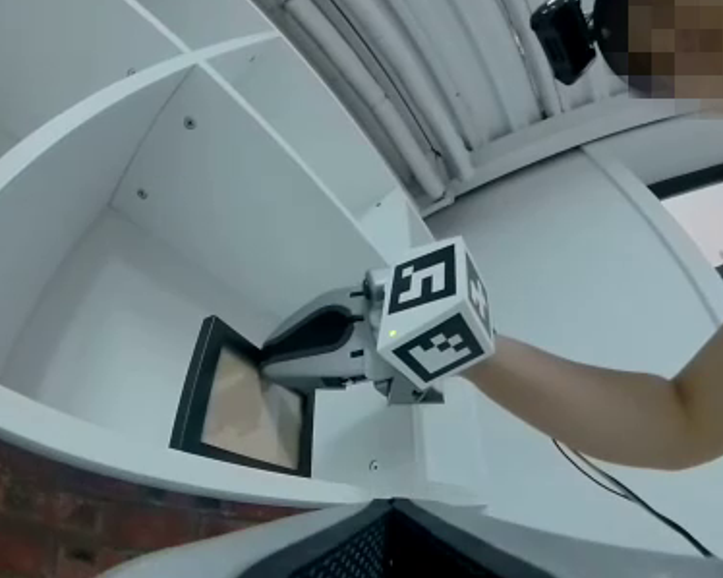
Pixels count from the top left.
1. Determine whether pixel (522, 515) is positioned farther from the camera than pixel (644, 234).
No.
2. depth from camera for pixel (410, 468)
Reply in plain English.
28.9 centimeters or so.
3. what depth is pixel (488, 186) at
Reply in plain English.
The depth is 156.2 centimeters.
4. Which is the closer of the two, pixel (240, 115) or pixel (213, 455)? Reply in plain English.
Pixel (213, 455) is closest.
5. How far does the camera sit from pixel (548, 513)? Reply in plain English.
It's 57.5 centimeters away.
